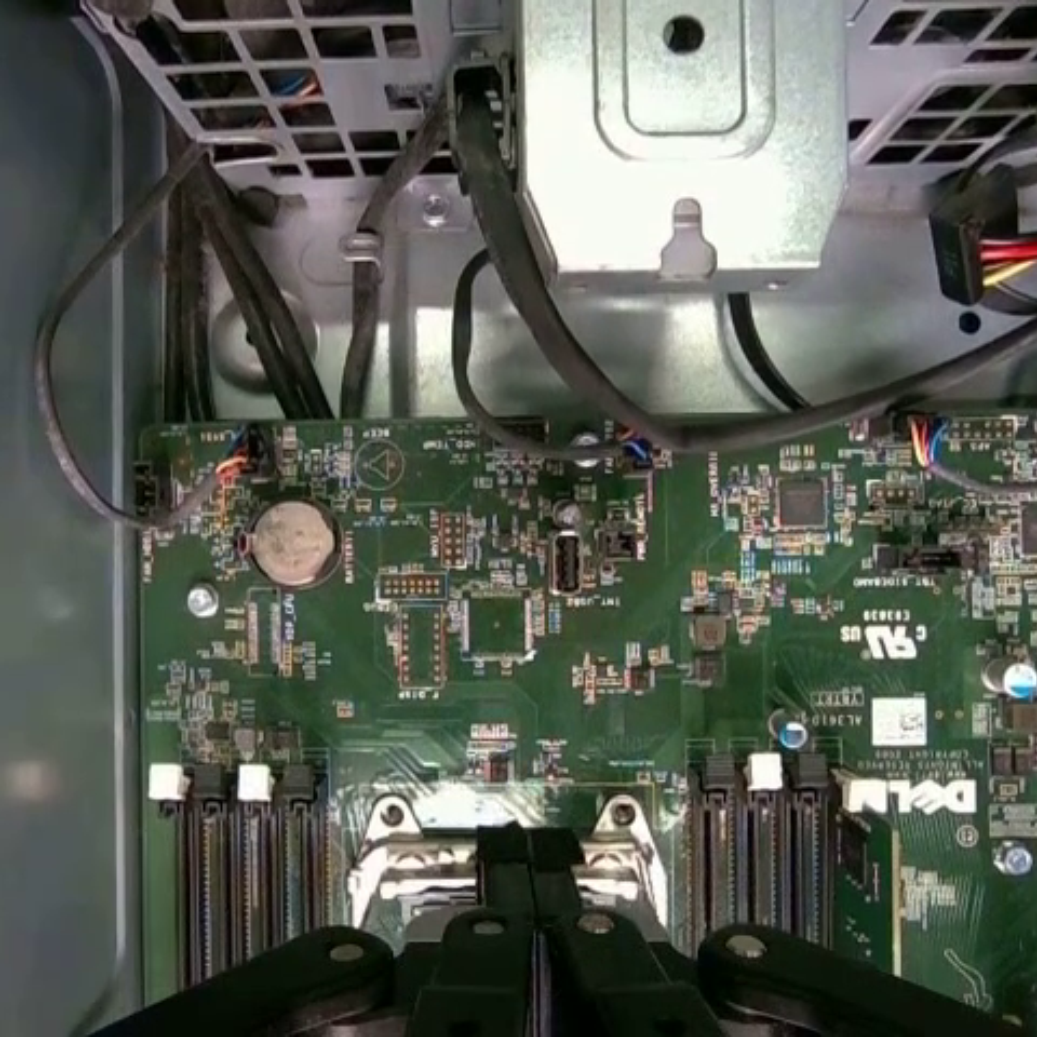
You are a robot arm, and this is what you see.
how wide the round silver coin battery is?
Around 0.022 m, I'd say.
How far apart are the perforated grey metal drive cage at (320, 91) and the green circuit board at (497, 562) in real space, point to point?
Around 0.111 m.
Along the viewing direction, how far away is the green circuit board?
About 0.209 m.
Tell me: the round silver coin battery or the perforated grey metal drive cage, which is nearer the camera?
It looks like the perforated grey metal drive cage is nearer.
